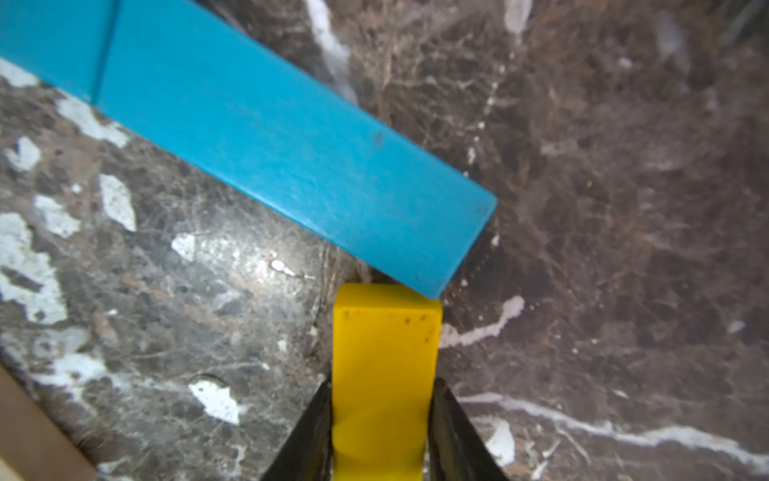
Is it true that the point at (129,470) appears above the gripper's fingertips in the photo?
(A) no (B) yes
(A)
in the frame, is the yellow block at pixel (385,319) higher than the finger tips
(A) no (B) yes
(B)
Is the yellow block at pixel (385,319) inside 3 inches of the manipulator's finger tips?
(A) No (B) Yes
(B)
